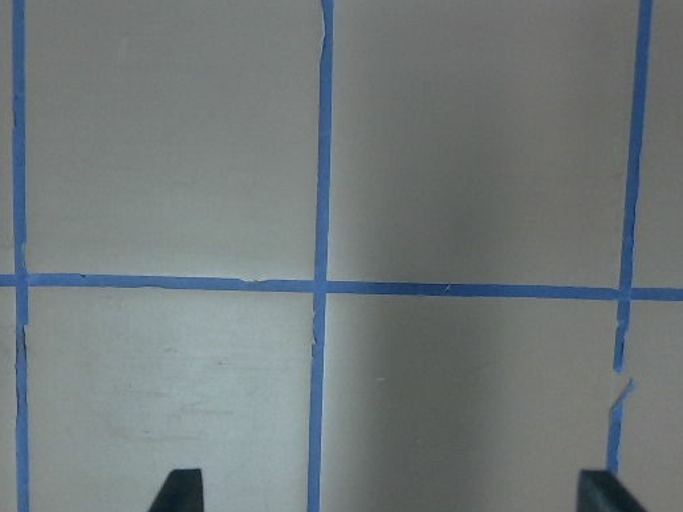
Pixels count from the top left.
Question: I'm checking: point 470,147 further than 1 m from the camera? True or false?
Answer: false

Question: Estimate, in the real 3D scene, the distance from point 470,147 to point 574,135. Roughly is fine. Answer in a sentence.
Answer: The actual distance between point 470,147 and point 574,135 is close to 0.08 m.

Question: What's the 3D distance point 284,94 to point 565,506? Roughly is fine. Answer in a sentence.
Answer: Measured in 3D, the distance from point 284,94 to point 565,506 is 0.39 m.

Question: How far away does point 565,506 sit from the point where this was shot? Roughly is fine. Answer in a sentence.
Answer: Measured from the camera, point 565,506 is 0.50 m away.

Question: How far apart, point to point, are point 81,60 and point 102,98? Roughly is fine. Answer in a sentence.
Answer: In the real scene, point 81,60 and point 102,98 are separated by 0.03 m, point to point.

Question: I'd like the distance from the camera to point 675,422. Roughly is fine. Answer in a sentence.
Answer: The distance between the lens and point 675,422 is 0.49 m.

